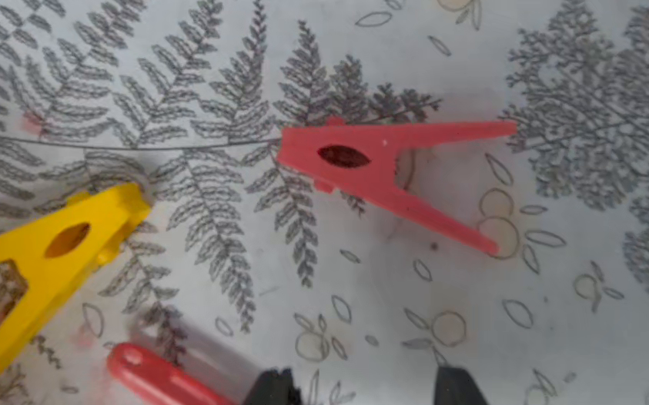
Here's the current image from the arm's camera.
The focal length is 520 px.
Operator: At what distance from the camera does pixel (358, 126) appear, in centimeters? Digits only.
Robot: 13.0
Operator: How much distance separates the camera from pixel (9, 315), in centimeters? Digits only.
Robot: 12.6
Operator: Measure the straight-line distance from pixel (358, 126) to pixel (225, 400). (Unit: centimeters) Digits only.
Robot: 6.7
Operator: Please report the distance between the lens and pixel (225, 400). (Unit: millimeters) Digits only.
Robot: 130
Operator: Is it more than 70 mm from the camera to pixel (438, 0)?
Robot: Yes.
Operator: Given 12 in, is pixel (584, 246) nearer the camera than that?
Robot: Yes.
